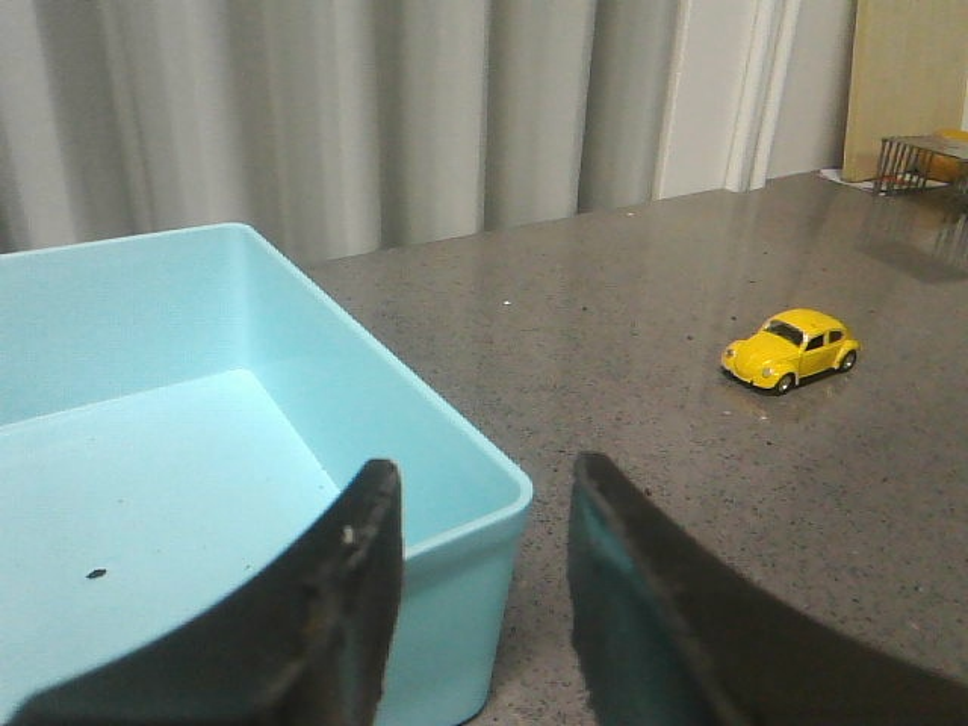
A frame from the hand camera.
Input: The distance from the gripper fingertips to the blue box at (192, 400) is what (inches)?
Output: 15.0 in
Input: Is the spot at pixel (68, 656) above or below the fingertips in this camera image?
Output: below
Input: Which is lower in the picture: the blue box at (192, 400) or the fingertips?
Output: the fingertips
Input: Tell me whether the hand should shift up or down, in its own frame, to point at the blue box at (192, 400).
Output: down
